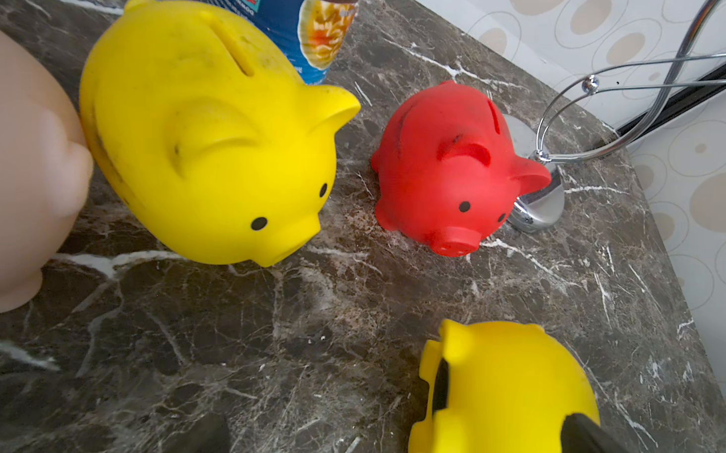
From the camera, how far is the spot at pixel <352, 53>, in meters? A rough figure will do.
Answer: Approximately 0.34 m.
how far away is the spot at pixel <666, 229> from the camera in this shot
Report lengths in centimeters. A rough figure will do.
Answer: The camera is 63 cm from the spot at pixel <666, 229>.
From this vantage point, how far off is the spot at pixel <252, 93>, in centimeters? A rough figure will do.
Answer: Around 14 cm.
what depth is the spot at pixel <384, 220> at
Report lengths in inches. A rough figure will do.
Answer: Estimated at 11 in.
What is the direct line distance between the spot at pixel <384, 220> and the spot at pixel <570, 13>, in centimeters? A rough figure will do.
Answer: approx 49 cm
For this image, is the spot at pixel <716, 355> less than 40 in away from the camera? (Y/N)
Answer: Y.
